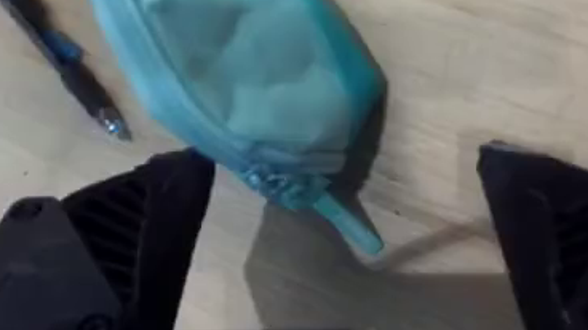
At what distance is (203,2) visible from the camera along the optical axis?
0.201 meters

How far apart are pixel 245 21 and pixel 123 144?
118 millimetres

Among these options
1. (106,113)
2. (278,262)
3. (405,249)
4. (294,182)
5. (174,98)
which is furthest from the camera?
(106,113)

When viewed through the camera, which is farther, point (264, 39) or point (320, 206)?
point (320, 206)

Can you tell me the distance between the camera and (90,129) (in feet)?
1.002

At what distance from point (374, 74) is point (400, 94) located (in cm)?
1.5

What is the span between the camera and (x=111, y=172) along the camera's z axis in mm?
298

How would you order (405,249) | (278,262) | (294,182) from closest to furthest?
(294,182) → (405,249) → (278,262)

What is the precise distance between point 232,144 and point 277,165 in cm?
1.7

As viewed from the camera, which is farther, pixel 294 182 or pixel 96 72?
pixel 96 72

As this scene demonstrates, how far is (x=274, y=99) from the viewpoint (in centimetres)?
20.4

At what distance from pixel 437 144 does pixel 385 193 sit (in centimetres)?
3.0

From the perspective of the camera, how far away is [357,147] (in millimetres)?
251

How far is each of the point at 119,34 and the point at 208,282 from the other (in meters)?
0.126

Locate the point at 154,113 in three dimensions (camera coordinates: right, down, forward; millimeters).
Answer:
(-46, -17, 195)

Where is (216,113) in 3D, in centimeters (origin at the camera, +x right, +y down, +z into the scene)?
(-2.5, -1.7, 19.4)

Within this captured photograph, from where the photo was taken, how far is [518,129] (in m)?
0.225

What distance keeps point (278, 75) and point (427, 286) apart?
103 mm

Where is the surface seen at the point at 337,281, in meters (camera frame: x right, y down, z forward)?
(0.019, 0.049, 0.249)

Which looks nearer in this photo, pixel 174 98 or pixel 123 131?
pixel 174 98

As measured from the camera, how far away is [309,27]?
0.728 feet

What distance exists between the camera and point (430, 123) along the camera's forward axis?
0.239 metres

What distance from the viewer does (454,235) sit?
23.2cm
